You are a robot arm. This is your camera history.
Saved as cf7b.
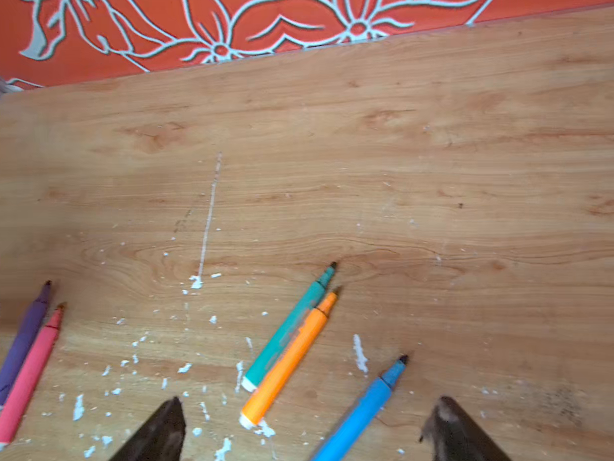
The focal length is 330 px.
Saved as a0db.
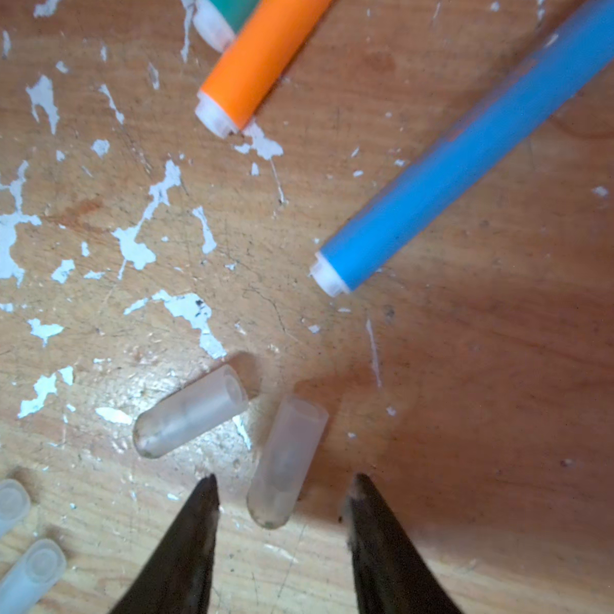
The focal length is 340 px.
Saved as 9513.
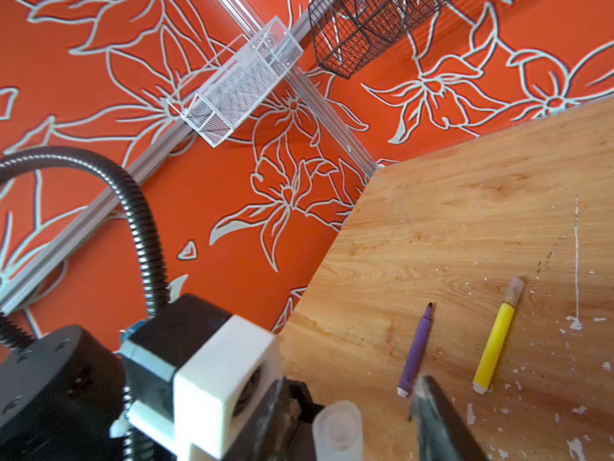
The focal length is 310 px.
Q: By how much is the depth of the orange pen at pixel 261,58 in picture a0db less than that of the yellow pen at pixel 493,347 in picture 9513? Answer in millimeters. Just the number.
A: 251
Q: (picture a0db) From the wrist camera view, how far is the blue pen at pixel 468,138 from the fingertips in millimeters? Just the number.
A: 102
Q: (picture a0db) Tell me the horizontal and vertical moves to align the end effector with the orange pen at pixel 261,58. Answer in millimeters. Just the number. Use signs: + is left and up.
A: (5, 100)
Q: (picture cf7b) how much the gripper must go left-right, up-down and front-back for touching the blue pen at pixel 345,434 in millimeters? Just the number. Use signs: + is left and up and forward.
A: (-28, -138, 83)
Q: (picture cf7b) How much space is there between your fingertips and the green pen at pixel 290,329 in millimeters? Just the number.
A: 188
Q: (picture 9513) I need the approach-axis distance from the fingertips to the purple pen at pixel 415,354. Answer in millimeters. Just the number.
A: 229
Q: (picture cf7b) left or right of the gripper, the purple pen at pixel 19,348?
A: left
